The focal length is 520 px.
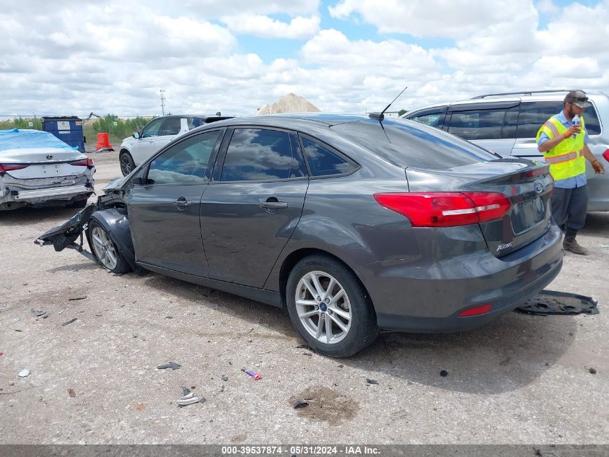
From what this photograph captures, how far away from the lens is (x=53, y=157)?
9.08 metres

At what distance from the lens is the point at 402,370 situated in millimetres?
3514

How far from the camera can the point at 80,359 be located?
3819 millimetres

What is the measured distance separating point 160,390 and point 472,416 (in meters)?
1.93

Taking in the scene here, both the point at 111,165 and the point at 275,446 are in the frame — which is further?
the point at 111,165

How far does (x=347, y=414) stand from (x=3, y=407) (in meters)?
2.12

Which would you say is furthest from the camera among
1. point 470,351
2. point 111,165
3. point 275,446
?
point 111,165

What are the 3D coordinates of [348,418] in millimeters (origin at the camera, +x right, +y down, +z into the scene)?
(254, 1086, 2990)

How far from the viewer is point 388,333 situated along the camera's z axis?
13.3 feet

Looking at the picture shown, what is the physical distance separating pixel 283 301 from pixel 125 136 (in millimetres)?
33239

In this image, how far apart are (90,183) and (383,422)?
8272 mm

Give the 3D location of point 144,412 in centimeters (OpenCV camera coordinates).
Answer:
(-95, 110, 312)

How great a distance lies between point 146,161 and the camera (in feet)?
17.2

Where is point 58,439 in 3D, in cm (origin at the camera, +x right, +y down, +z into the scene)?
(-136, 117, 289)

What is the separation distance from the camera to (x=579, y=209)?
6.12m

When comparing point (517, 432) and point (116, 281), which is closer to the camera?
point (517, 432)

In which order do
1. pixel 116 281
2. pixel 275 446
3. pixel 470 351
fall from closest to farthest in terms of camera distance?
pixel 275 446
pixel 470 351
pixel 116 281

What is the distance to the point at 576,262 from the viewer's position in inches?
232

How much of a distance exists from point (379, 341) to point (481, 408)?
1.02 meters

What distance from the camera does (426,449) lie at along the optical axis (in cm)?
269

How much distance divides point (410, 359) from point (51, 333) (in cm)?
291

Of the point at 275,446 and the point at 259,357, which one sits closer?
the point at 275,446

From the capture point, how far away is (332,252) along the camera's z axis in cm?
341
